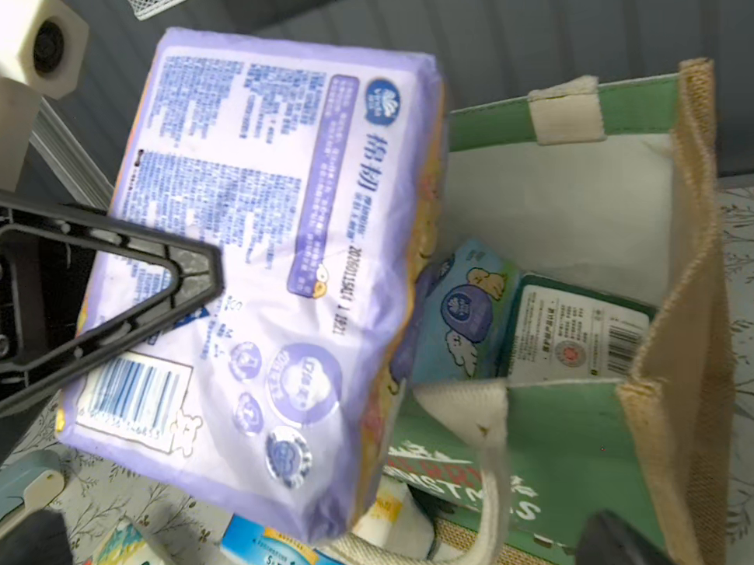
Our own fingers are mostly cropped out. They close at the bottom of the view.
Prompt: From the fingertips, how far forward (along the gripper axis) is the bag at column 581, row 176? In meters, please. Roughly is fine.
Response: 0.24

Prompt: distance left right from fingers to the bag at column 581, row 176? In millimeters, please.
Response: right: 152

